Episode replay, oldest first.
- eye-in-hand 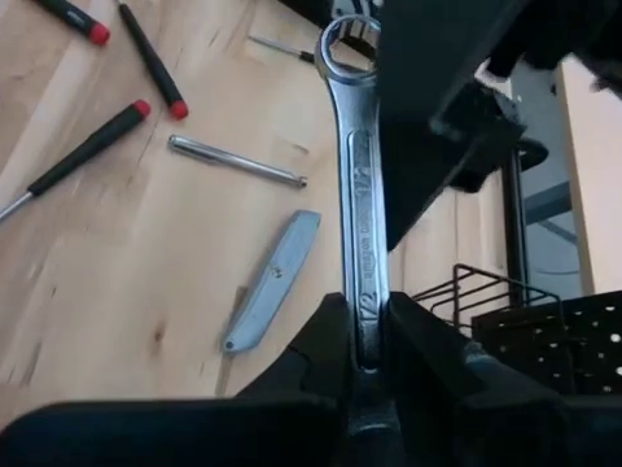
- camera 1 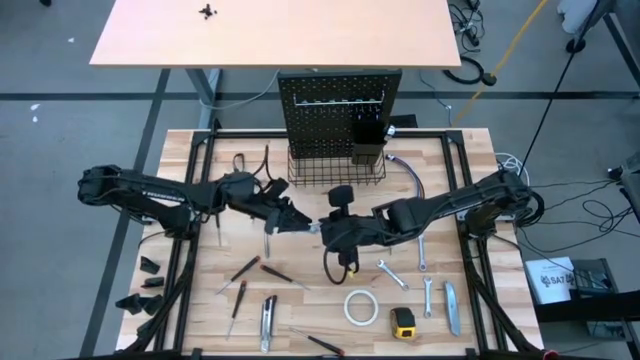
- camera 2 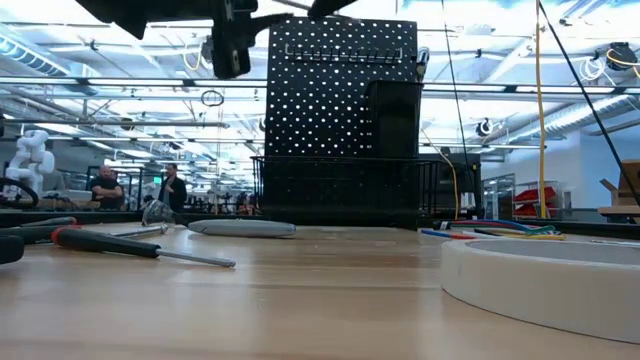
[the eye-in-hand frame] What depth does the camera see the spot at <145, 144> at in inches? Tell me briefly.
I'd estimate 13.4 inches.

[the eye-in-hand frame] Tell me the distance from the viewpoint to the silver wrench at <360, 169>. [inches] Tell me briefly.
It's 4.4 inches away.

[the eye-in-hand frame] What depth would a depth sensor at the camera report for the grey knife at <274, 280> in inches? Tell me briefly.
Roughly 13.6 inches from the viewpoint.

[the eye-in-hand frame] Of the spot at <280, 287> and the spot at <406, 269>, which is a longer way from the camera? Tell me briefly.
The spot at <406, 269>, I'd say.

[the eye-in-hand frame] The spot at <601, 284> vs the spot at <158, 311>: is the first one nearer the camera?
no

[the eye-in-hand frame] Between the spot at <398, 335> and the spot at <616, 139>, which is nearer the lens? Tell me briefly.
It looks like the spot at <398, 335> is nearer.

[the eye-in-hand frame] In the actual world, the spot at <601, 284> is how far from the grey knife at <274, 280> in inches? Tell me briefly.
About 33.7 inches, straight-line.

